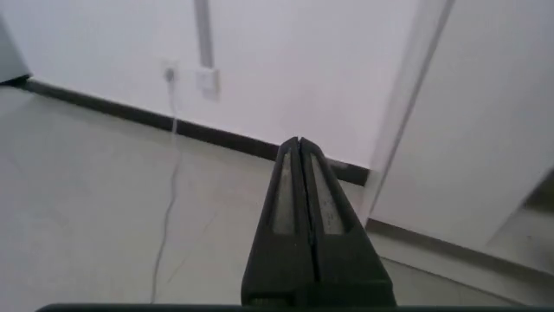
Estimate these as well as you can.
1. Camera-to-pixel column 410, row 100 range?
17.1 in
2. how far between pixel column 410, row 100 and pixel column 363, row 69
10.4 in
3. In this picture, how far from the camera is pixel column 350, row 25?
24.6 in
4. Depth of pixel column 241, row 181 from the viewer?
32.7 in
5. What's nearer the camera in this picture, pixel column 396, row 149 or pixel column 363, row 69?
Pixel column 396, row 149
6. Give me the depth of pixel column 440, row 180.
20.0 in
7. Please tell me the depth of pixel column 129, row 287 as seen from the camera.
24.5 in
